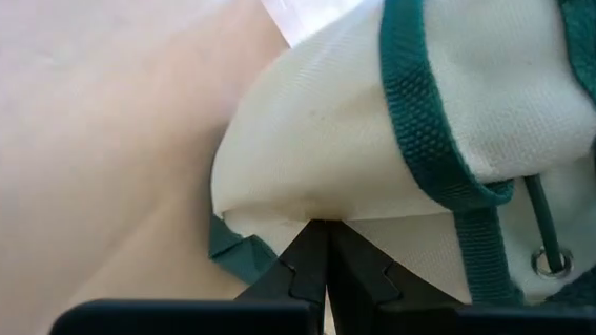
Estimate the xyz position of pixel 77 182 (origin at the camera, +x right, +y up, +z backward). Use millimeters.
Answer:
(-74, -5, -112)

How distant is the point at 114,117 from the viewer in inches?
4.89

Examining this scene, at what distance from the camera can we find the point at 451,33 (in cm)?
8.3

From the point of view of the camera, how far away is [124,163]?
0.124 metres

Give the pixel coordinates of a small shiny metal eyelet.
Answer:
(551, 262)

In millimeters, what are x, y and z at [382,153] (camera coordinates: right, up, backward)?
(21, 3, -84)

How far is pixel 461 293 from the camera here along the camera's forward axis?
0.324ft

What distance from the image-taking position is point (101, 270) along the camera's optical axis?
0.113 metres

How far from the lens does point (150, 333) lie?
0.116 ft

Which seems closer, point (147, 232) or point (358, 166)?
point (358, 166)

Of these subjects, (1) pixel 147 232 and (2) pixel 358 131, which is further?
(1) pixel 147 232

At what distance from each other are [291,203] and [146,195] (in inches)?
2.43

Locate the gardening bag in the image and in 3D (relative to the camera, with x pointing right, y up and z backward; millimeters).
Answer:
(351, 118), at (14, 13, -88)

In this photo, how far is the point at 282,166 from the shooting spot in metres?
0.098

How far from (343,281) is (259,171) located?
0.041 metres

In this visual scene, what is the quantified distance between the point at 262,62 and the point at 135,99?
0.073 meters

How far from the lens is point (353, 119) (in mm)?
87

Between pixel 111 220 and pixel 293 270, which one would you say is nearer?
pixel 293 270

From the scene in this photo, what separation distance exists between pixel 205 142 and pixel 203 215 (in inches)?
1.26
